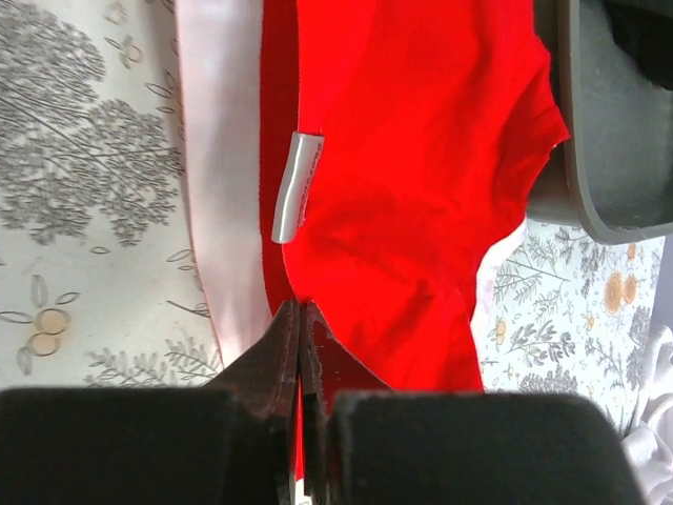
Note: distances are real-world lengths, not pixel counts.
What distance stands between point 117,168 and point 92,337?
0.061 meters

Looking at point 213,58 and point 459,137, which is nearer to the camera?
point 213,58

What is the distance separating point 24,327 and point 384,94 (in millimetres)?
168

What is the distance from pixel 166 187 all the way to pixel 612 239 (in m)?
0.253

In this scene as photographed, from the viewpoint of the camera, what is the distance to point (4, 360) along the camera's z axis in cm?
13.9

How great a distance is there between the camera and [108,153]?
0.513 ft

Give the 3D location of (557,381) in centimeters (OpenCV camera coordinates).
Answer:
(18.3, 10.7, 38.9)

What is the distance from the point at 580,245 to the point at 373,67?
28.7cm

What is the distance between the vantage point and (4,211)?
0.137 m

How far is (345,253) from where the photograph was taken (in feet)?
0.670

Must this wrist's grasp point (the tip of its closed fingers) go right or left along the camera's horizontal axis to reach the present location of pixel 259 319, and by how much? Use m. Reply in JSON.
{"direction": "left", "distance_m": 0.022}

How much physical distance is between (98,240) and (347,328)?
0.110 meters

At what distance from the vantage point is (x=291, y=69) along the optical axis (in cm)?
17.1

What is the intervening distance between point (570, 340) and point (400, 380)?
0.798 feet

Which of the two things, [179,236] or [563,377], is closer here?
[179,236]

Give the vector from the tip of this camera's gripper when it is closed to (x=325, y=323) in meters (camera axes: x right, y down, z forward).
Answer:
(0.009, 0.000, -0.028)

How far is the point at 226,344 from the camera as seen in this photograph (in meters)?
0.188

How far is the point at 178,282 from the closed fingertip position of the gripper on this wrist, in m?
0.058

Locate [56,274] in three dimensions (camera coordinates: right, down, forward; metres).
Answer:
(-0.095, 0.007, 0.148)

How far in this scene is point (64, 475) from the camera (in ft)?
0.095

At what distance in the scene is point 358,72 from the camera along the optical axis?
19.5cm

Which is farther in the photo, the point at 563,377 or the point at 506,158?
the point at 563,377

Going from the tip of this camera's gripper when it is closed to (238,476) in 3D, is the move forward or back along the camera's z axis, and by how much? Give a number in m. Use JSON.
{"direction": "back", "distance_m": 0.112}

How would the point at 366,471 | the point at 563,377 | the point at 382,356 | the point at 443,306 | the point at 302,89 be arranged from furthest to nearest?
the point at 563,377 → the point at 443,306 → the point at 382,356 → the point at 302,89 → the point at 366,471

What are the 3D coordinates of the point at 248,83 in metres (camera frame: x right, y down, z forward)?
(-0.035, -0.068, 0.181)

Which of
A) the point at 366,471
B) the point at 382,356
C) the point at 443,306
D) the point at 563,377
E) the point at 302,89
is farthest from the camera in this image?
the point at 563,377

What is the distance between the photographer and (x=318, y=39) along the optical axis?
0.172 m
